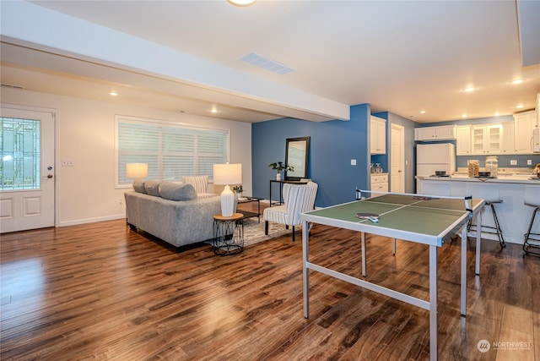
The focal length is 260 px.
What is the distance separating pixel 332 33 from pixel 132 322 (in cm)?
315

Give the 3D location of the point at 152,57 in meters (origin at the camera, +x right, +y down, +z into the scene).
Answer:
(-1.31, -1.37, 2.90)

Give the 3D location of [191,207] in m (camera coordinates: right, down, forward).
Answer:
(-1.09, 0.37, 3.58)

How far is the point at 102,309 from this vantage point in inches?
85.8

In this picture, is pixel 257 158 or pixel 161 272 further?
pixel 257 158

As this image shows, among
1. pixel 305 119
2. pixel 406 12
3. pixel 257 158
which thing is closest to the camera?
pixel 406 12

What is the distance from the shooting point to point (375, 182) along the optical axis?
19.1 feet

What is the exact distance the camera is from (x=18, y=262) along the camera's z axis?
320 centimetres

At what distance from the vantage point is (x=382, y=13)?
2.31 metres

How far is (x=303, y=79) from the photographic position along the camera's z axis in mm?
4082

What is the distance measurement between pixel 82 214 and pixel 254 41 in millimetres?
4896

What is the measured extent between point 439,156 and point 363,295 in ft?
21.7

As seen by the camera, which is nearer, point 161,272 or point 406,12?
point 406,12

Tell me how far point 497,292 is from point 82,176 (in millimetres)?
6653

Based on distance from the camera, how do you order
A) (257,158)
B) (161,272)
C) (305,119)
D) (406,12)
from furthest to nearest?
1. (257,158)
2. (305,119)
3. (161,272)
4. (406,12)

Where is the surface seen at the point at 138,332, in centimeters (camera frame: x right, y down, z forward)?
(-95, 110, 188)

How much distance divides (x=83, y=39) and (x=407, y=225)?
321 cm

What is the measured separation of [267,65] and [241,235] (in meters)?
2.63

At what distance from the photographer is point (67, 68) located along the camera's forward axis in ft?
9.22

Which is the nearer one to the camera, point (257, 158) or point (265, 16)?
point (265, 16)

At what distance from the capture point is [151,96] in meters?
5.00

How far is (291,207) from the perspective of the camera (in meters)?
3.99

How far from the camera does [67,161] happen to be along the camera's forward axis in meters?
5.08
